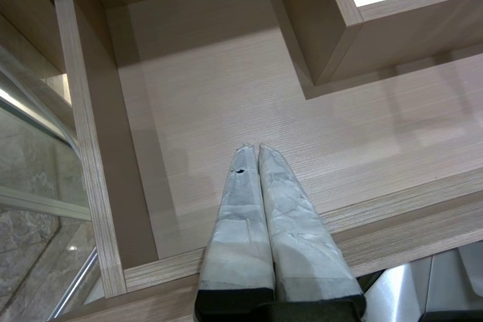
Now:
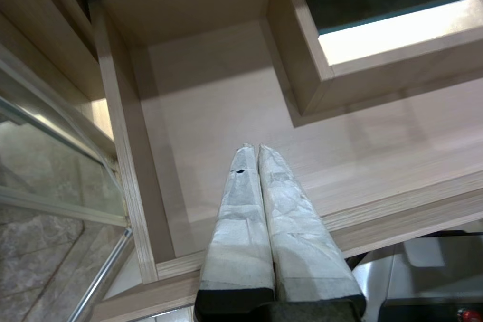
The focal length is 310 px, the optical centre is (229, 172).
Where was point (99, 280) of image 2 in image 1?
[76, 286]
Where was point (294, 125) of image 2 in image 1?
[306, 96]
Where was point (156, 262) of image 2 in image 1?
[125, 267]
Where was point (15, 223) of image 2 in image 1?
out of view
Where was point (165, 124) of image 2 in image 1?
[148, 95]
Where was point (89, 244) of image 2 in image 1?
[65, 244]
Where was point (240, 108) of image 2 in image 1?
[239, 76]
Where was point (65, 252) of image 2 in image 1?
[38, 254]
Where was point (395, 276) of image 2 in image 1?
[436, 281]
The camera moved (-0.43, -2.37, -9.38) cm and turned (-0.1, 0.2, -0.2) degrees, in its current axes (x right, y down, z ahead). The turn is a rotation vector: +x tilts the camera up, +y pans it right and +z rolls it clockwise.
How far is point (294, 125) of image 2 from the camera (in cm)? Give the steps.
In image 1: (306, 96)
Lens distortion: small
With the camera's turn undone = (306, 96) rotated by (0.1, -0.2, 0.2) degrees = (305, 96)
Shift in y = 96 − 125 = -29 px
Pixels from centre = 96 − 172 = -76 px
Depth = (focal length × move down − pixels from centre × move ahead) / shift = (310 × (-2.37) − (-76) × (-9.38)) / (-29) = (-734.7 − 712.88) / (-29) = -1447.58 / (-29) = 49.9 cm
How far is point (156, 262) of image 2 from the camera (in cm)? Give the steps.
In image 1: (125, 267)
Lens distortion: small
With the camera's turn undone = (125, 267) rotated by (0.1, -0.2, 0.2) degrees = (124, 266)
Shift in x = 124 − 156 = -32 px
Pixels from centre = 124 − 229 = -105 px
Depth = (focal length × move right − pixels from centre × move ahead) / shift = (310 × (-0.43) − (-105) × (-9.38)) / (-32) = (-133.3 − 984.9) / (-32) = -1118.2 / (-32) = 34.9 cm
